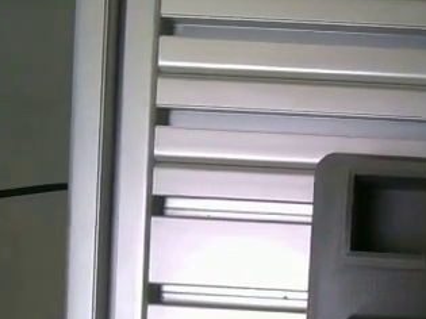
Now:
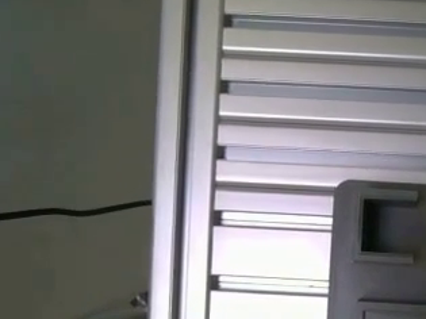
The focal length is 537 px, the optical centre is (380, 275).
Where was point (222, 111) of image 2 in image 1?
[163, 60]
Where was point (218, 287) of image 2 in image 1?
[160, 299]
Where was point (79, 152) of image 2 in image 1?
[56, 142]
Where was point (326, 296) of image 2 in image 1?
[304, 312]
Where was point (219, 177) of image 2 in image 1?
[159, 151]
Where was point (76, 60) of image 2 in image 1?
[52, 42]
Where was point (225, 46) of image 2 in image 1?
out of view
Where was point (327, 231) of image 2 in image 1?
[306, 224]
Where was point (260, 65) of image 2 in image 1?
out of view
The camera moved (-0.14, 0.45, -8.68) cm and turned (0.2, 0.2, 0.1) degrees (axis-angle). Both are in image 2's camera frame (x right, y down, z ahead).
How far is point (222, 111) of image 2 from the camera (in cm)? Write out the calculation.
Match in image 1: (163, 60)
Lens distortion: small
With the camera's turn undone = (163, 60) rotated by (-0.2, -0.2, -0.1) degrees = (161, 62)
Shift in x = 161 − 222 = -61 px
Pixels from centre = 161 − 380 = -219 px
Depth = (focal length × move right − pixels from centre × move ahead) / shift = (537 × (-0.14) − (-219) × (-8.68)) / (-61) = (-75.18 − 1900.92) / (-61) = -1976.1 / (-61) = 32.4 cm
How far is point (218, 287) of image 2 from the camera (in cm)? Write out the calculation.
Match in image 1: (160, 299)
Lens distortion: small
With the camera's turn undone = (160, 299) rotated by (-0.2, -0.2, -0.1) degrees = (158, 301)
Shift in x = 158 − 218 = -60 px
Pixels from centre = 158 − 380 = -222 px
Depth = (focal length × move right − pixels from centre × move ahead) / shift = (537 × (-0.14) − (-222) × (-8.68)) / (-60) = (-75.18 − 1926.96) / (-60) = -2002.14 / (-60) = 33.4 cm
